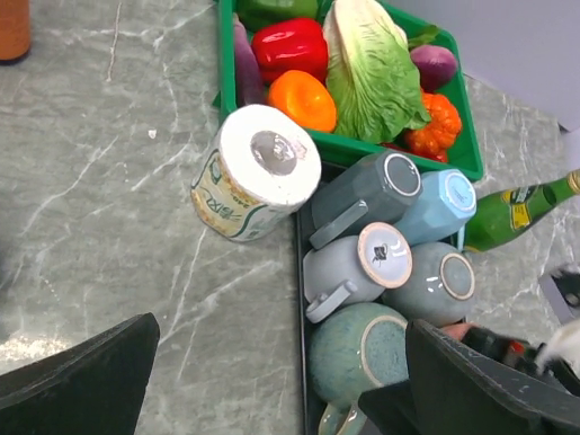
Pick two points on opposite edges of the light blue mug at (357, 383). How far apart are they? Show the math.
Actual span ≈ 11.6 cm
Edge pixels: (356, 304), (359, 432)
Span in pixels = √((359 − 356)² + (432 − 304)²) = 128 px
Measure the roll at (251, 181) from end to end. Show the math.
Actual span ≈ 12.8 cm
Edge pixels: (218, 232), (292, 121)
Span in pixels = √((292 − 218)² + (232 − 121)²) = 133 px
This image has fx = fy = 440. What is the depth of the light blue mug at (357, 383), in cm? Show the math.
Depth = focal length × actual span ÷ span in pixels = 440 × 11.6 ÷ 128 = 39.9 cm
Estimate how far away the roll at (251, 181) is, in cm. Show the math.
Depth = focal length × actual span ÷ span in pixels = 440 × 12.8 ÷ 133 = 42.3 cm
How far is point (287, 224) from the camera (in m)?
0.498
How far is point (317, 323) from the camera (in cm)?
46.4
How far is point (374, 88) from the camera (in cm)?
49.3
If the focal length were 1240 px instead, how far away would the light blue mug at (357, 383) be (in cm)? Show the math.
Depth = focal length × actual span ÷ span in pixels = 1240 × 11.6 ÷ 128 = 112.4 cm
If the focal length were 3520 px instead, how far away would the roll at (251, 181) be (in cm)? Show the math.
Depth = focal length × actual span ÷ span in pixels = 3520 × 12.8 ÷ 133 = 338.8 cm
